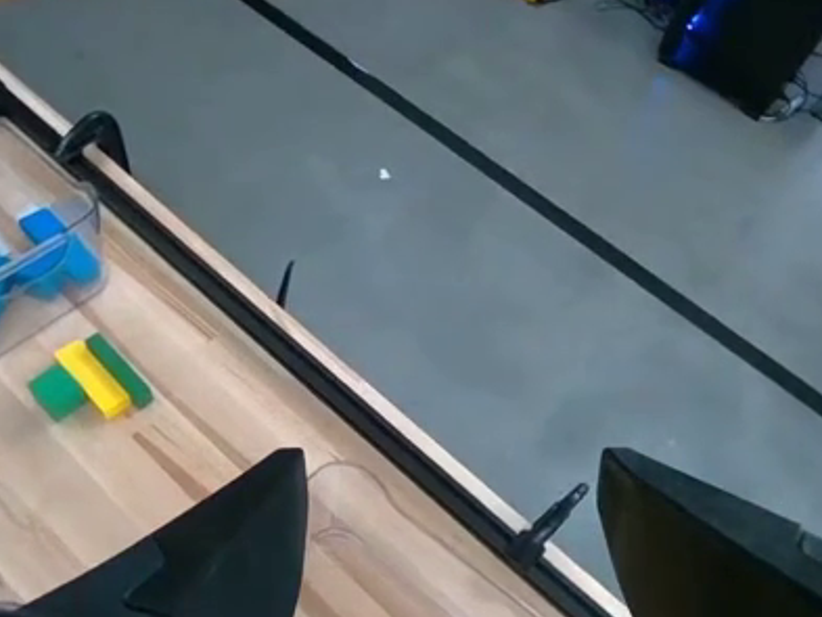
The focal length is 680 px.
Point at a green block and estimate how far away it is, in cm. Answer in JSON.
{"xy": [137, 387], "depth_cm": 57.8}
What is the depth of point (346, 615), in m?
0.52
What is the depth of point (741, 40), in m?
2.47
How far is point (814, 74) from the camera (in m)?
2.71
